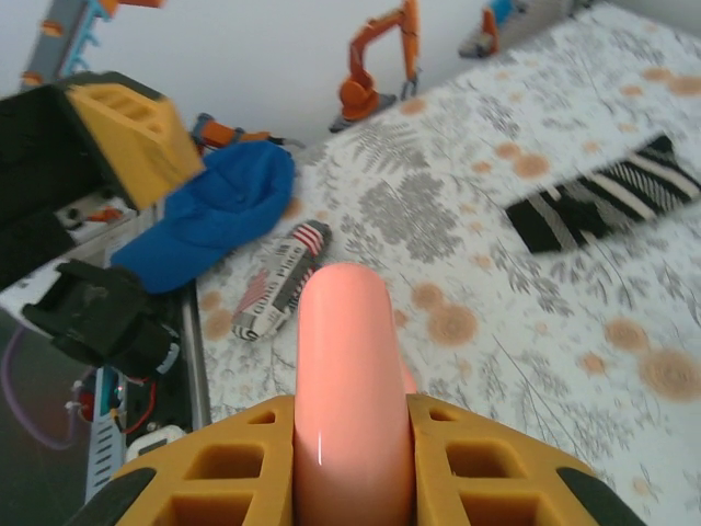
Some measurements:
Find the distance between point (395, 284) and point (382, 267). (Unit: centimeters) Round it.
about 3 cm
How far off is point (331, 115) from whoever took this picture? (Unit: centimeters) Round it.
about 71 cm
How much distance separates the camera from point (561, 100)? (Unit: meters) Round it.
about 0.55 m
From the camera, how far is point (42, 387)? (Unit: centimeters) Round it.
about 53 cm
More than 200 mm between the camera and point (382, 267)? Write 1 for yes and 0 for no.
1
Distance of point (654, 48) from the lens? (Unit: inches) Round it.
about 22 in
